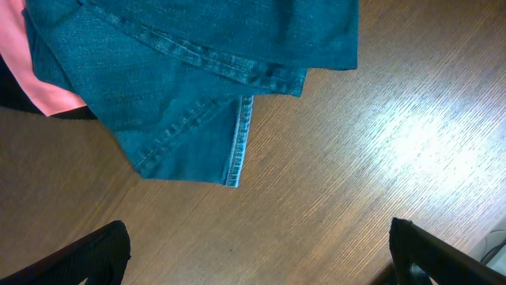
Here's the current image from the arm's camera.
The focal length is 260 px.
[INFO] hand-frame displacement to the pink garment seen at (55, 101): left 183 mm, up 6 mm and forward 159 mm
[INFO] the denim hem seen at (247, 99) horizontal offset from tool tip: left 5 mm
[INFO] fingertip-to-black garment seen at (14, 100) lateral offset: left 222 mm
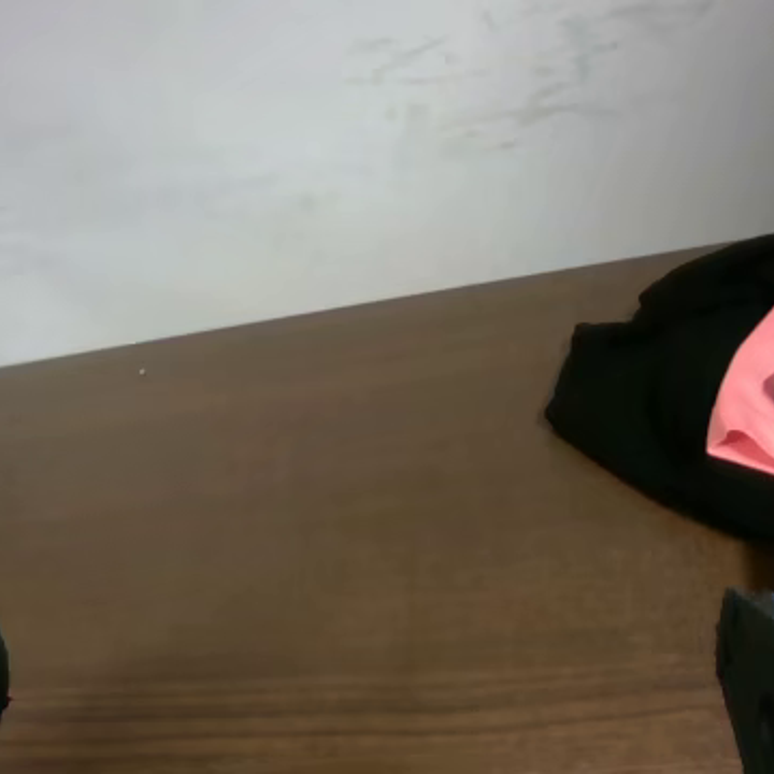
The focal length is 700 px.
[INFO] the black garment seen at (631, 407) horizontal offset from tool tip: right 154 mm
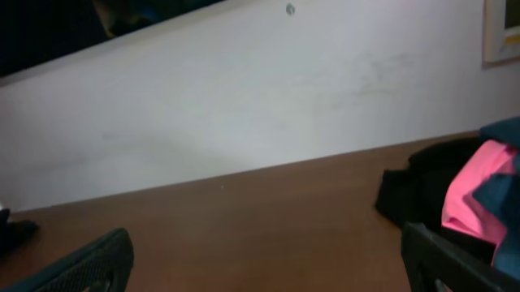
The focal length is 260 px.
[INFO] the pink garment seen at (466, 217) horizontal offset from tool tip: right 230 mm
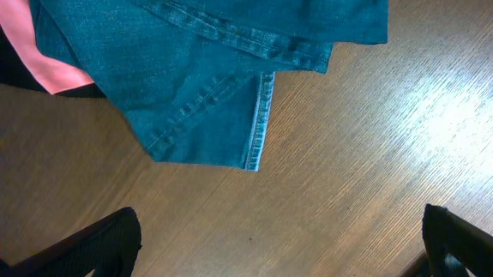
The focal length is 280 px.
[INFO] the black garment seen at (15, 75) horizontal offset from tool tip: left 221 mm
